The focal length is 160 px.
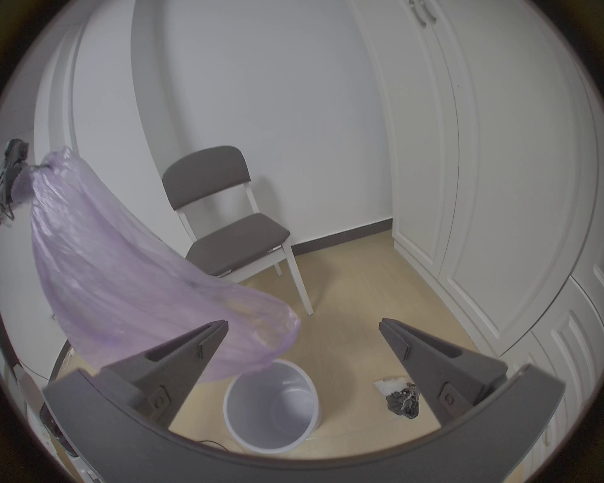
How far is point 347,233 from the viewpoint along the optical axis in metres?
1.10

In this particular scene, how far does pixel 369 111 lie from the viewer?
2.389 feet

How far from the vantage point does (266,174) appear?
2.870 ft

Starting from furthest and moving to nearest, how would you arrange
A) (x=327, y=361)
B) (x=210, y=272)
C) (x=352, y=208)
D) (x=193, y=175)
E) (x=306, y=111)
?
(x=352, y=208) → (x=306, y=111) → (x=193, y=175) → (x=327, y=361) → (x=210, y=272)

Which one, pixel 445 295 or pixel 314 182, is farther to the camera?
pixel 314 182

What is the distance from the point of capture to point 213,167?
24.73 inches

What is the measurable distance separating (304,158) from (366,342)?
3.063ft

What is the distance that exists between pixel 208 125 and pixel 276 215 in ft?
2.16

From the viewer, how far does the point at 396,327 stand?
0.255 ft

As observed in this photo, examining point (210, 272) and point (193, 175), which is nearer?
point (210, 272)

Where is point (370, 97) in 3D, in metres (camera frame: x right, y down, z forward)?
(0.386, -0.815, 0.687)

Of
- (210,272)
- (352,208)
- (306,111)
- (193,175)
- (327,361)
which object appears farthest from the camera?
(352,208)

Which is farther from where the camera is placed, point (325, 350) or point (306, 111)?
point (306, 111)

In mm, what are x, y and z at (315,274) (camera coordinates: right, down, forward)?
(79, 188, 950)

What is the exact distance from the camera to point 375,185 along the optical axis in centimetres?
95.5

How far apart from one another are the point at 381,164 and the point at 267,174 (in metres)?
0.69

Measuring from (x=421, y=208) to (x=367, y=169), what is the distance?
0.45 m

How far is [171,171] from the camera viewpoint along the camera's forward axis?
55.5 centimetres

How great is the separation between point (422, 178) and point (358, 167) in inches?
17.35

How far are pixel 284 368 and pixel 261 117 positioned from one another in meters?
1.06

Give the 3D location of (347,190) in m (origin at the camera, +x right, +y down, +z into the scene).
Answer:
(0.280, -0.320, 0.958)

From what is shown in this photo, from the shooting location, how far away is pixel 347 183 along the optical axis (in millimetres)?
937

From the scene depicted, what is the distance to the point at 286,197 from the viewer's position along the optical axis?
0.95 metres
